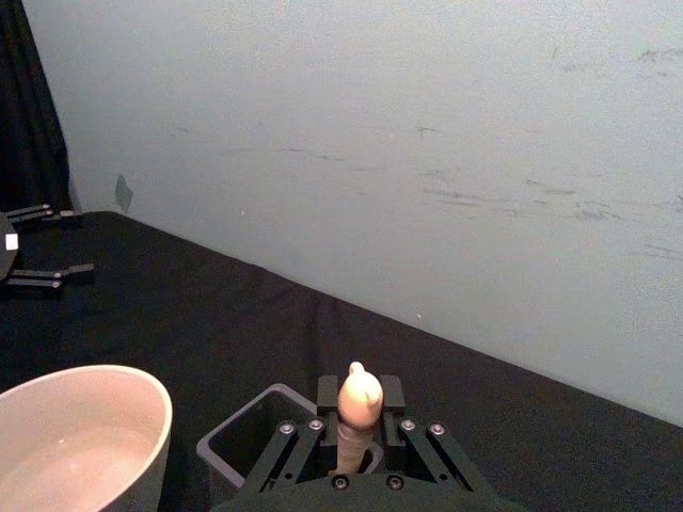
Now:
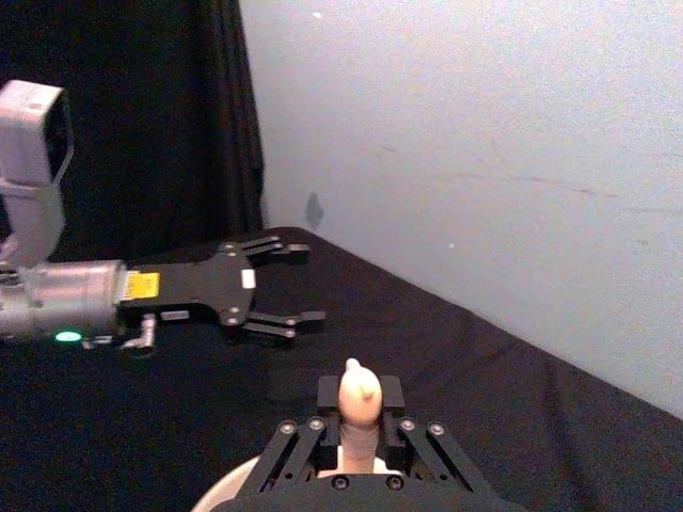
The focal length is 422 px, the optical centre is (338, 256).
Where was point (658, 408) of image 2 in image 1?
[390, 320]
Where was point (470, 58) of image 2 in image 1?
[234, 46]
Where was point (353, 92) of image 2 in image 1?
[144, 73]
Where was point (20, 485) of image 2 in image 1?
out of view
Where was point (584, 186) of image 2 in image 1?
[324, 153]
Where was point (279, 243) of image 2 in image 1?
[49, 210]
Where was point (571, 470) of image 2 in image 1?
[313, 369]
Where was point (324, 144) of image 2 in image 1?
[124, 125]
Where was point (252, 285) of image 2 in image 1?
[15, 247]
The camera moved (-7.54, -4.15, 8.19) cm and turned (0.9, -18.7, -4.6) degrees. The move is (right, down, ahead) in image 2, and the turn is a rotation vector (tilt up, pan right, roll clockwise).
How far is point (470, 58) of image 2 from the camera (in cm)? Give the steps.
Same point in image 1: (234, 46)
Lens distortion: small
With the camera's turn undone = (234, 46) rotated by (-0.9, 18.7, 4.6) degrees = (390, 56)
Parallax in x = 390 − 470 = -80 px
Pixels from centre = 390 − 338 = 52 px
Depth = (focal length × move right − pixels from centre × move ahead) ÷ parallax = (422 × (-7.54) − 52 × 8.19) ÷ (-80) = (-3181.88 − 425.88) ÷ (-80) = -3607.76 ÷ (-80) = 45.1 cm
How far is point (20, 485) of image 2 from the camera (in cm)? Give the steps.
Same point in image 1: out of view, so can't triangulate
Estimated depth ≈ 30.9 cm
